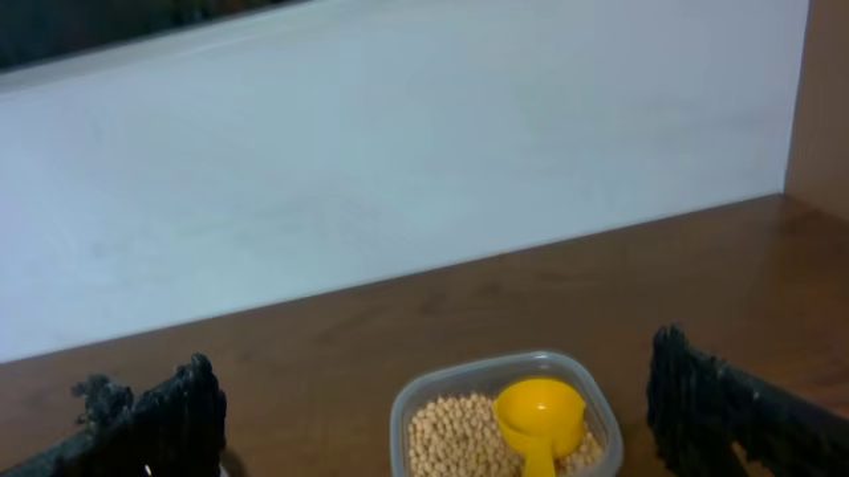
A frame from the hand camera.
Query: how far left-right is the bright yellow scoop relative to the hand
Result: 9.1 centimetres to the right
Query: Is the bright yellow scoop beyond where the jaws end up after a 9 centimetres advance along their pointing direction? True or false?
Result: true
